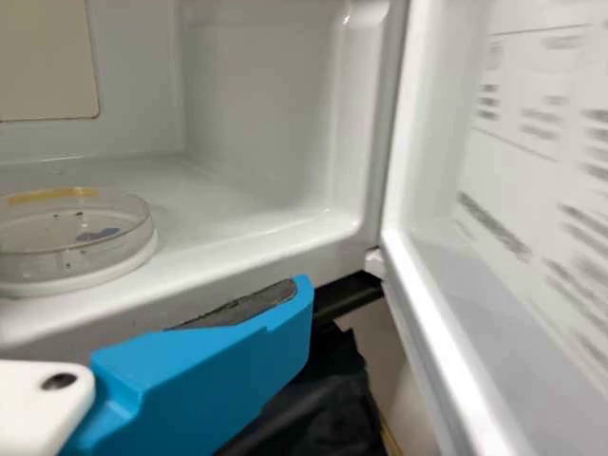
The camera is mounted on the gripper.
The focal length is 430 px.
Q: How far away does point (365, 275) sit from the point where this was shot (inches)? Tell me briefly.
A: The z-distance from the camera to point (365, 275) is 10.4 inches.
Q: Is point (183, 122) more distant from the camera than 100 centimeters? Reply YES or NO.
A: NO
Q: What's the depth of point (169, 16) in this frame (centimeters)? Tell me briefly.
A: Along the camera's viewing axis, point (169, 16) is 38.3 centimeters out.
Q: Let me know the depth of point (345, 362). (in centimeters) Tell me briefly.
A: The depth of point (345, 362) is 24.4 centimeters.
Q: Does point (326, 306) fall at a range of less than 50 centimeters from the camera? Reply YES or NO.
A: YES
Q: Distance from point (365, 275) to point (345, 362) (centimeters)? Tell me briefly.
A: A straight line from point (345, 362) to point (365, 275) would be 5.3 centimeters long.
